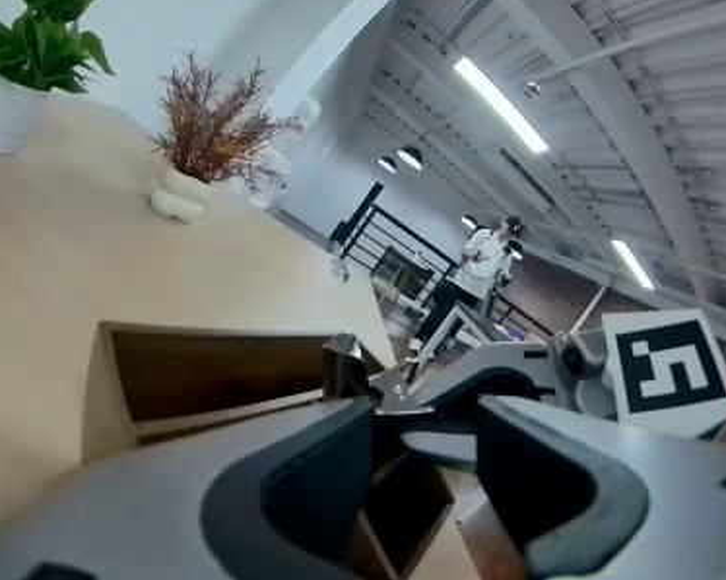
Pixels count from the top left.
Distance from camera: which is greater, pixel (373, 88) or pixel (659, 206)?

Pixel (373, 88).

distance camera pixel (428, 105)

Roughly 3.79 m.

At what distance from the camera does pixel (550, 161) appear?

Roughly 3.14 m.

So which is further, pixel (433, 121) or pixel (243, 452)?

Pixel (433, 121).

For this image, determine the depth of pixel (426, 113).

Roughly 3.84 m.

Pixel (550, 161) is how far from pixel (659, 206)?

Roughly 1.69 m.

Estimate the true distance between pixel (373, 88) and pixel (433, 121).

Roughly 1.04 m.

